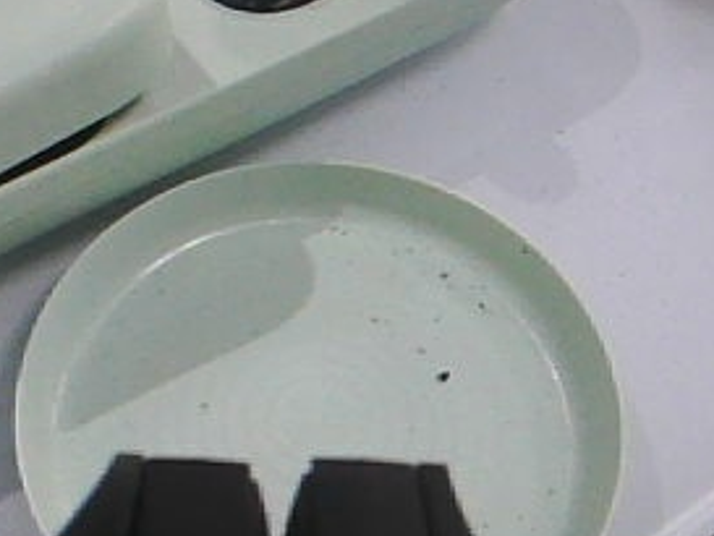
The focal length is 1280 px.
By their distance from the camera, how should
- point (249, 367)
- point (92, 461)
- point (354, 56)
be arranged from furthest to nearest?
1. point (354, 56)
2. point (249, 367)
3. point (92, 461)

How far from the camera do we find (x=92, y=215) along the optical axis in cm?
44.3

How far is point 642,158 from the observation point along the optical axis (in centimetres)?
48.7

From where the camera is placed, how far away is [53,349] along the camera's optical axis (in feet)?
1.311

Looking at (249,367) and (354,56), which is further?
(354,56)

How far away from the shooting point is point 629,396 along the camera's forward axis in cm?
42.7

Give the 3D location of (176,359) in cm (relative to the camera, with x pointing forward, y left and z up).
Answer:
(41.2, 5.8, -3.0)

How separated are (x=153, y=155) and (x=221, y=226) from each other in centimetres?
4.0

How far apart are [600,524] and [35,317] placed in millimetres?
192

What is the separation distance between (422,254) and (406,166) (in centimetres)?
4.5

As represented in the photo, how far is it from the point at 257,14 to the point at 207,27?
0.059 ft

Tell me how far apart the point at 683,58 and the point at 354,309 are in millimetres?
185

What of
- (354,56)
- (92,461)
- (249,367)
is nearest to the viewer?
(92,461)

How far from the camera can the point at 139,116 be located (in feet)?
1.307

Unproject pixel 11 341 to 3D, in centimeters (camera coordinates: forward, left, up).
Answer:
(41.6, 11.3, -2.4)

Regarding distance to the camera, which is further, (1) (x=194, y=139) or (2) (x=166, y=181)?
(2) (x=166, y=181)

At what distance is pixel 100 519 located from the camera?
10.2 centimetres

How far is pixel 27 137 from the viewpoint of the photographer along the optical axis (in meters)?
0.369

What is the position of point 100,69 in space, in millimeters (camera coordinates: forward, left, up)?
(371, 75, 58)

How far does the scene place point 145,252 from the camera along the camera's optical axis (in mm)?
427

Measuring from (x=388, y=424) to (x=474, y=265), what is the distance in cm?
6.8

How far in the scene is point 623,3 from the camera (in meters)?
0.535
